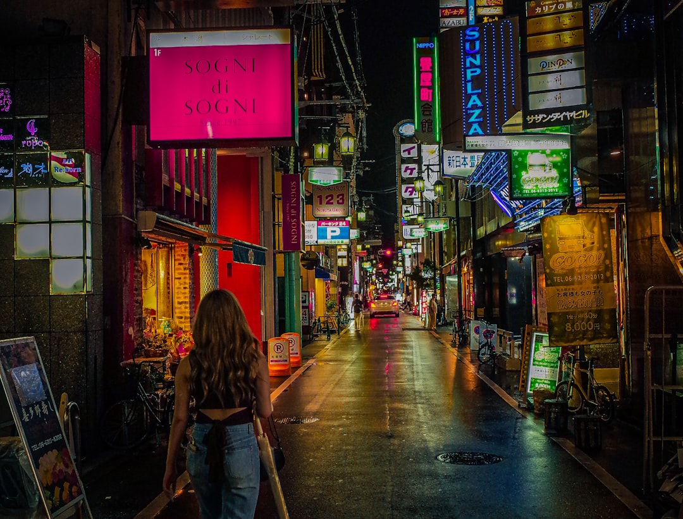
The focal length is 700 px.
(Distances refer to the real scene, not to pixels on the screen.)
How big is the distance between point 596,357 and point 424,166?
3967 centimetres

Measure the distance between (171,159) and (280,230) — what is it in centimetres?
1465

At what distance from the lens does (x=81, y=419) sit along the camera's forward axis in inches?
401

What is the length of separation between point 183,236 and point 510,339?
11027 mm

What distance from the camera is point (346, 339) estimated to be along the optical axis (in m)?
36.3

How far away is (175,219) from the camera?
1466 cm

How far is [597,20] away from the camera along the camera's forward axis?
41.9ft

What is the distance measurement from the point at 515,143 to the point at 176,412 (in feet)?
42.4

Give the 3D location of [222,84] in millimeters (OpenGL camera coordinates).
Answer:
(-1952, 2878, -11594)

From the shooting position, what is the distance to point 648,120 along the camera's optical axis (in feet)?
37.6

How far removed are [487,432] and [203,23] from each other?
12768 mm

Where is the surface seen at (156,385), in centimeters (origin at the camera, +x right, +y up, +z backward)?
(-306, -209, -1165)

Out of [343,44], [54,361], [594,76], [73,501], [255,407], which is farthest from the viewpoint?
[343,44]

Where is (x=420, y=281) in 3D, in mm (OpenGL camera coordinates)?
(6654, -1829, -59062)

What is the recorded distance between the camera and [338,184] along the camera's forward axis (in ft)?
110

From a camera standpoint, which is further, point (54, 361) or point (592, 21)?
point (592, 21)

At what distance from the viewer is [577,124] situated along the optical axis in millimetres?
12617

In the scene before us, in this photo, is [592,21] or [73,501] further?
[592,21]

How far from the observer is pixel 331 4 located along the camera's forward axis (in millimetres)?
30188

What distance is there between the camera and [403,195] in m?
57.5

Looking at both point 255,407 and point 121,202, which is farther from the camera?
point 121,202

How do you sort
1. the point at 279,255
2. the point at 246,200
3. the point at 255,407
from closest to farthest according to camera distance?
the point at 255,407 → the point at 246,200 → the point at 279,255

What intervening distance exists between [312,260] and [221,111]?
2749cm
